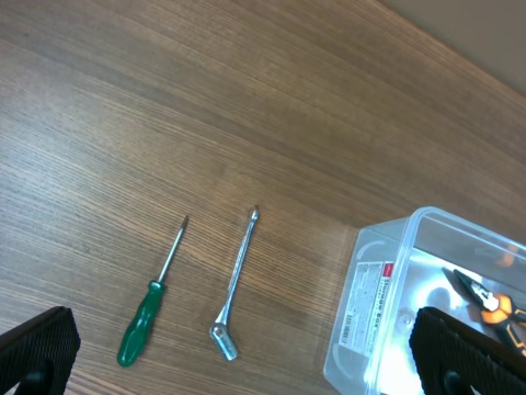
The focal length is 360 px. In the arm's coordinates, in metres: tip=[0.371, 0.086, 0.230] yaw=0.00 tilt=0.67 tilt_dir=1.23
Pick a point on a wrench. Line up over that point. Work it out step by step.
Wrench: at (233, 291)
Going straight down, the gripper lands at: (177, 276)
Error right in the picture ≈ 0.054 m
Error up in the picture ≈ -0.014 m
Picture right, in the arm's axes = (cos(yaw), sin(yaw)) = (cos(0.00), sin(0.00)) = (1.000, 0.000)
Picture up, in the arm's axes = (-sin(yaw), cos(yaw)) = (0.000, 1.000)
Move = error right × picture right + error up × picture up = 0.054 × (1.000, 0.000) + (-0.014) × (0.000, 1.000) = (0.054, -0.014) m
New position = tip + move = (0.371, 0.086) + (0.054, -0.014) = (0.425, 0.072) m
Length of the move = √(0.054² + (-0.014)²) = 0.056 m
Lined up already (within 0.02 m)? 0.056 ≥ 0.02, so no
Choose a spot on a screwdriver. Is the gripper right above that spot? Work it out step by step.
Screwdriver: at (148, 313)
Going straight down, the gripper lands at: (177, 276)
Error right in the picture ≈ -0.024 m
Error up in the picture ≈ -0.031 m
Picture right, in the arm's axes = (cos(yaw), sin(yaw)) = (cos(0.00), sin(0.00)) = (1.000, 0.000)
Picture up, in the arm's axes = (-sin(yaw), cos(yaw)) = (0.000, 1.000)
Move = error right × picture right + error up × picture up = -0.024 × (1.000, 0.000) + (-0.031) × (0.000, 1.000) = (-0.024, -0.031) m
New position = tip + move = (0.371, 0.086) + (-0.024, -0.031) = (0.347, 0.055) m
Length of the move = √((-0.024)² + (-0.031)²) = 0.039 m
Lined up (within 0.02 m)? 0.039 ≥ 0.02, so no
